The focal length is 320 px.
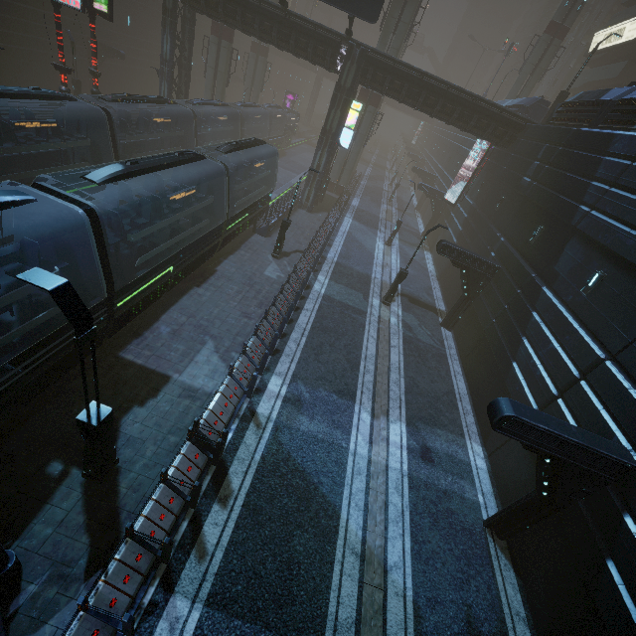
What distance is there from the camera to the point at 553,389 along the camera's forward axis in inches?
438

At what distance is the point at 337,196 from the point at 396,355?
25.5 meters

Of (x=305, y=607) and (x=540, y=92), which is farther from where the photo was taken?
(x=540, y=92)

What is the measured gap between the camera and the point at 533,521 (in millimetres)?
9578

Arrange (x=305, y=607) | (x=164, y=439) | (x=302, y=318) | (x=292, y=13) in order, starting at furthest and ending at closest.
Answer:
(x=292, y=13), (x=302, y=318), (x=164, y=439), (x=305, y=607)

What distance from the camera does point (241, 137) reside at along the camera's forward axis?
33.3m

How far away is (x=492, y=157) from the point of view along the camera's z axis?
25859mm

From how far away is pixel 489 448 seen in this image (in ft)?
43.2

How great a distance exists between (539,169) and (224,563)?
23.0 m

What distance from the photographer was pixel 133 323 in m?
13.3

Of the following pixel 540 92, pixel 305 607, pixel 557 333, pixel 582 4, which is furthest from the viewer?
pixel 540 92

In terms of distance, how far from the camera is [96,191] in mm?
16562

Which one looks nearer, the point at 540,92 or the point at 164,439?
the point at 164,439

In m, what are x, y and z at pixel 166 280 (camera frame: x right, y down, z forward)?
(-6.27, -1.54, 13.15)

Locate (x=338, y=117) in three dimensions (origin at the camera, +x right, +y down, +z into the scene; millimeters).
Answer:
(1556, -15290, 24281)

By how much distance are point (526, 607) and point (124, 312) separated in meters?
15.4

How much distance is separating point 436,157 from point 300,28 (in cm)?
3532

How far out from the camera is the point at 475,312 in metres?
18.8

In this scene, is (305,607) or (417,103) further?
(417,103)

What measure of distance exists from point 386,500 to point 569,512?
16.5 ft

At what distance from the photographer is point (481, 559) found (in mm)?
9727

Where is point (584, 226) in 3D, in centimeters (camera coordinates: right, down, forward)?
(1070, -369, 1276)

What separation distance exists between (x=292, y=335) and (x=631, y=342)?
1176 centimetres
